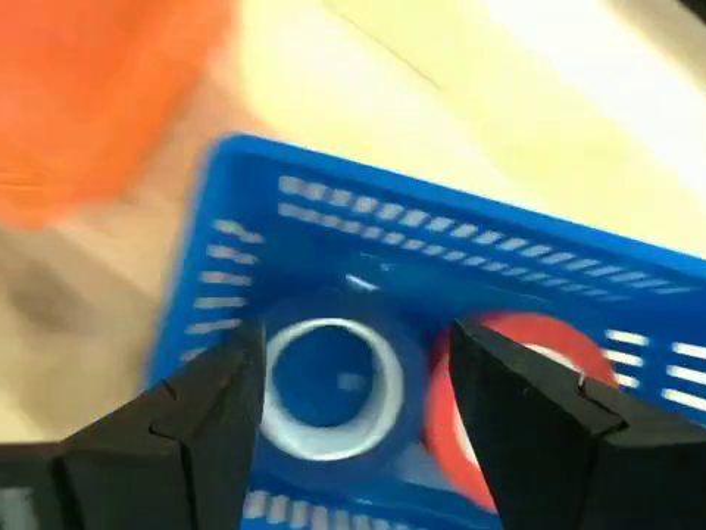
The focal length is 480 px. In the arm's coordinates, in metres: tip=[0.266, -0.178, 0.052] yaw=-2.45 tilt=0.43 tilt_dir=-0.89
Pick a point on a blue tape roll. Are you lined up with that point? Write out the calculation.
Blue tape roll: pixel (333, 386)
Going straight down, the gripper lands at: (355, 332)
Error right in the image ≈ -0.007 m
Error up in the image ≈ -0.021 m
Image right, in the arm's axes = (cos(yaw), sin(yaw)) = (cos(-2.45), sin(-2.45)) = (-0.770, -0.638)
Image up, in the arm's axes = (-sin(yaw), cos(yaw)) = (0.638, -0.770)
Move = error right × image right + error up × image up = -0.007 × (-0.770, -0.638) + (-0.021) × (0.638, -0.770) = (-0.008, 0.021) m
Target = tip + move = (0.266, -0.178) + (-0.008, 0.021) = (0.258, -0.157) m
Length of the move = √((-0.008)² + 0.021²) = 0.022 m
Lined up (within 0.02 m)? 0.022 ≥ 0.02, so no
